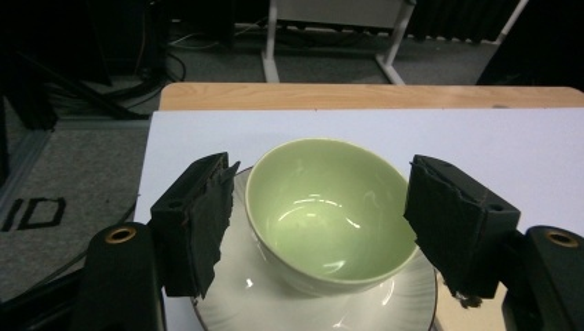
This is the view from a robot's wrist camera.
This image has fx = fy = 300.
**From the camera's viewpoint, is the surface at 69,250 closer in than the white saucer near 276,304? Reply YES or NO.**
NO

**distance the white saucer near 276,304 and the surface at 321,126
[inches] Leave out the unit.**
8.8

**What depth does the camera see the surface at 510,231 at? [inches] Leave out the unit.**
2.7

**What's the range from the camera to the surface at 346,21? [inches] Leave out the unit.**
65.8

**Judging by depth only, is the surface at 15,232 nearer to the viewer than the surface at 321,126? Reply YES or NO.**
NO

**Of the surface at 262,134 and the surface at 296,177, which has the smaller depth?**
surface at 296,177

